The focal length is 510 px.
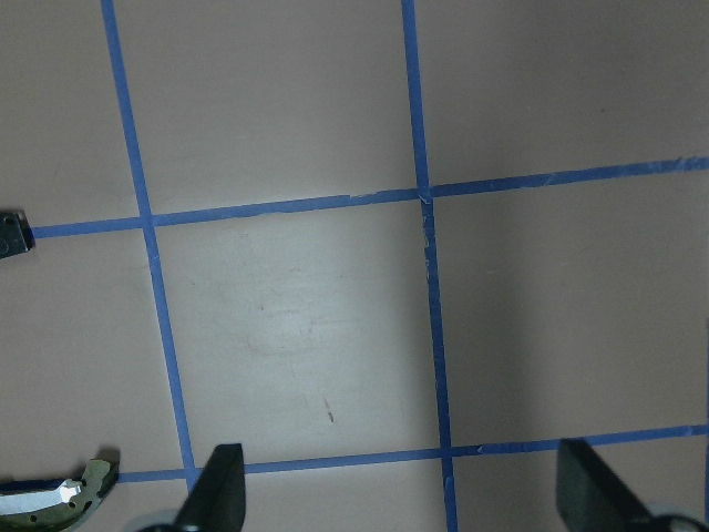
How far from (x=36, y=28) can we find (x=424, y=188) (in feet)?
1.134

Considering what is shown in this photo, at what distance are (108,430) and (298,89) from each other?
0.358 metres

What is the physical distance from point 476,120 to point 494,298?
6.01 inches

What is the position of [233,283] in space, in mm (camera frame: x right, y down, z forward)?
(-110, 13, 454)

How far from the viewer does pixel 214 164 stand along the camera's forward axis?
435 mm

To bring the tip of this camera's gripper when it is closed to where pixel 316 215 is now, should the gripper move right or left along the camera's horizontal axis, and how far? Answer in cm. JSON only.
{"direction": "left", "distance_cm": 4.8}

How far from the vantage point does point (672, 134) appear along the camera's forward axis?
0.421 meters

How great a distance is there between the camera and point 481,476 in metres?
0.482

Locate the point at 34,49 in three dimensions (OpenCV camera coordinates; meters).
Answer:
(-0.266, -0.180, 0.421)

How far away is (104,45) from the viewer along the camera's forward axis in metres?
0.419

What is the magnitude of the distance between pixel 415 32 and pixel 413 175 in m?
0.113

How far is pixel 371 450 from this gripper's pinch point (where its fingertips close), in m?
0.339

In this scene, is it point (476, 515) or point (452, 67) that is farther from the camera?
point (476, 515)

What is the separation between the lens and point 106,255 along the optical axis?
0.451m

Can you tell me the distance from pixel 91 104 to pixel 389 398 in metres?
0.361

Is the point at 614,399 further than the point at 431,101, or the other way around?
the point at 614,399

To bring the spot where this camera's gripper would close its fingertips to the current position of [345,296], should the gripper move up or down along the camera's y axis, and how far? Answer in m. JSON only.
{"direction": "up", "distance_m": 0.032}

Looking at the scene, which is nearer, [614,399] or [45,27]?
[45,27]

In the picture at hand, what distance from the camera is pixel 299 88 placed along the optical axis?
0.422m

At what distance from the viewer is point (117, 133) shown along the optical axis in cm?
43.2

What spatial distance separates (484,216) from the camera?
17.22 inches

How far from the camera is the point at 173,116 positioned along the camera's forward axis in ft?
1.406

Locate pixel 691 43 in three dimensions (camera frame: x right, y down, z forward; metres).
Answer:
(0.267, -0.179, 0.408)

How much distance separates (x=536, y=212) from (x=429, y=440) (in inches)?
8.97

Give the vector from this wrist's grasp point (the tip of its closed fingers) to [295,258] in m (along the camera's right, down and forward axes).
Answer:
(-0.067, -0.066, 0.288)
